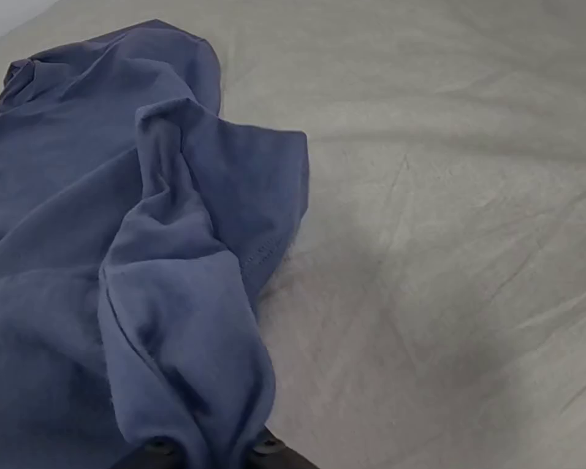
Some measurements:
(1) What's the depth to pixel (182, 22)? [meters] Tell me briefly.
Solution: Pixel (182, 22) lies at roughly 0.294 meters from the camera.
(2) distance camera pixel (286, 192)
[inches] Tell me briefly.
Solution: From where the picture was taken, pixel (286, 192) is about 6.0 inches away.
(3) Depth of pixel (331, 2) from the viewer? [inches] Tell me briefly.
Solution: The range from the camera to pixel (331, 2) is 10.9 inches.
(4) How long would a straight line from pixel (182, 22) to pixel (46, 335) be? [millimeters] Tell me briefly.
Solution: The distance from pixel (182, 22) to pixel (46, 335) is 308 millimeters.
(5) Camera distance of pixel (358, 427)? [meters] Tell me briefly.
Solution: The range from the camera to pixel (358, 427) is 0.105 meters.
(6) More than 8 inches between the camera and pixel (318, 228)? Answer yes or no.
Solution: No.
